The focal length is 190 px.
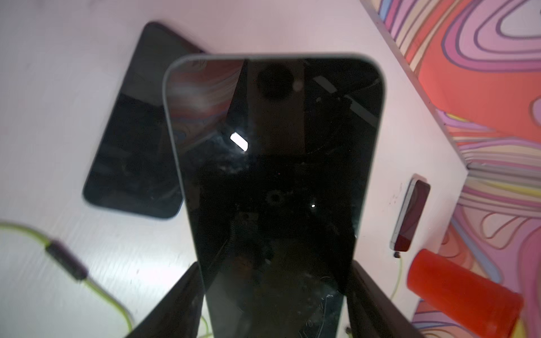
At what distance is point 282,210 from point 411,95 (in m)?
0.39

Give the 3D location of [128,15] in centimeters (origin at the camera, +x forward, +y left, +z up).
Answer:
(14.7, 11.2, 11.0)

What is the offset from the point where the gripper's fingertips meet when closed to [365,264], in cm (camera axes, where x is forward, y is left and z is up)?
(26.4, -17.9, -12.5)

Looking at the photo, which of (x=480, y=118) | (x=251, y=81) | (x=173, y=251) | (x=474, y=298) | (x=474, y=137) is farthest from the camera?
(x=474, y=137)

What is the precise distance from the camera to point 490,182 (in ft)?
1.74

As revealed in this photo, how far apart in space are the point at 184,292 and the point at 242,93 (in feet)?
0.25

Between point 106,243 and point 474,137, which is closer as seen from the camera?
point 106,243

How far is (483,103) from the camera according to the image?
36.0 cm

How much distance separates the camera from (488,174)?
53.0 centimetres

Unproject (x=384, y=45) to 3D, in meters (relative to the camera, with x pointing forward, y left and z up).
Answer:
(0.289, -0.173, 0.174)

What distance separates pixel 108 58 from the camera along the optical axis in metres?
0.14

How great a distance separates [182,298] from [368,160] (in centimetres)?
8.7

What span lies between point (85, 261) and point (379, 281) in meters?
0.47

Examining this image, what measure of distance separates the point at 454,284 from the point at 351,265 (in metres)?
0.49

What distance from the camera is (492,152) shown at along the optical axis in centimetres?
47.1

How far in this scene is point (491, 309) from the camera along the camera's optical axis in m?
0.34

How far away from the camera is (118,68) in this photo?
0.489ft

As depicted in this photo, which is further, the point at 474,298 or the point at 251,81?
the point at 474,298

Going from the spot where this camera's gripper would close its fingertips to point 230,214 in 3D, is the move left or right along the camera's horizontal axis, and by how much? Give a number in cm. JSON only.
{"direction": "left", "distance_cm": 1.7}

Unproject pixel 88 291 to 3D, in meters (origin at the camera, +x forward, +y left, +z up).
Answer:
(0.162, 0.158, -0.101)

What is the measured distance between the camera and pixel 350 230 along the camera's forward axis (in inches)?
3.09

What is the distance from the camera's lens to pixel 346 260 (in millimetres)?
84

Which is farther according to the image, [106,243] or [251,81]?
[106,243]

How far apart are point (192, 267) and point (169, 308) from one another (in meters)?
0.02

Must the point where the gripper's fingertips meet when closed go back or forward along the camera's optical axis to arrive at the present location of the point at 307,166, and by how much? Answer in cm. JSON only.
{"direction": "back", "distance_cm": 2.5}

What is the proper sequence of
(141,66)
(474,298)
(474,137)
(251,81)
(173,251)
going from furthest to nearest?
(474,137), (474,298), (173,251), (141,66), (251,81)

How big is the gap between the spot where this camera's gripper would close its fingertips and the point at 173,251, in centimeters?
14.0
